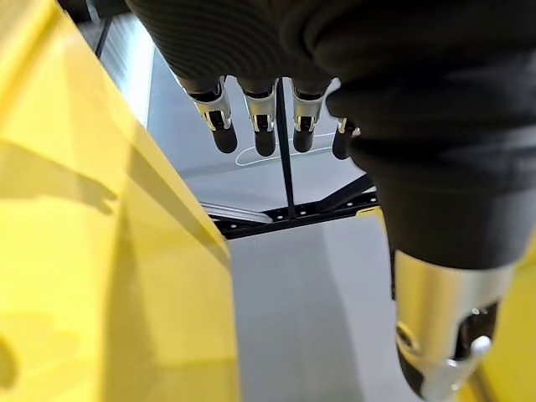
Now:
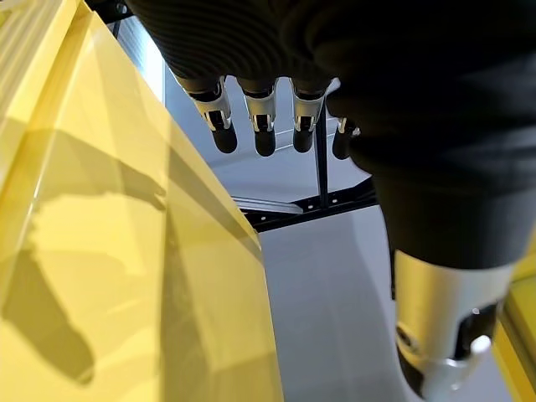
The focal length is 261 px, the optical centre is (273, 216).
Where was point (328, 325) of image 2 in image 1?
[294, 336]
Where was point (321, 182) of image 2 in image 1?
[288, 195]
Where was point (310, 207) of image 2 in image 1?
[279, 217]
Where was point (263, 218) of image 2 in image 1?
[233, 225]
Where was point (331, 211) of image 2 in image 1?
[300, 222]
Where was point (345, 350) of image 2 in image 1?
[309, 362]
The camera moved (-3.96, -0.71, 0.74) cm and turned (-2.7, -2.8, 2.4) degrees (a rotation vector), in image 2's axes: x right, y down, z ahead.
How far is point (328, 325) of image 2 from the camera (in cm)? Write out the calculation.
Match in image 1: (294, 336)
Lens distortion: small
Without the rotation = (294, 336) rotated by (2.7, 2.8, -2.4) degrees = (311, 321)
Disparity in x = 311 - 328 = -17 px
Pixels from centre = 311 - 273 = 38 px
Depth = (focal length * move right - pixels from centre * move ahead) / disparity = (261 * (-3.96) - 38 * 0.74) / (-17) = (-1033.56 - 28.12) / (-17) = -1061.68 / (-17) = 62.5 cm
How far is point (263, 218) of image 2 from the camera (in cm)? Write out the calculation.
Match in image 1: (233, 225)
Lens distortion: small
Without the rotation = (233, 225) rotated by (2.7, 2.8, -2.4) degrees = (246, 214)
Disparity in x = 246 - 263 = -17 px
Pixels from centre = 246 - 273 = -27 px
Depth = (focal length * move right - pixels from centre * move ahead) / disparity = (261 * (-3.96) - (-27) * 0.74) / (-17) = (-1033.56 - (-19.98)) / (-17) = -1013.58 / (-17) = 59.6 cm
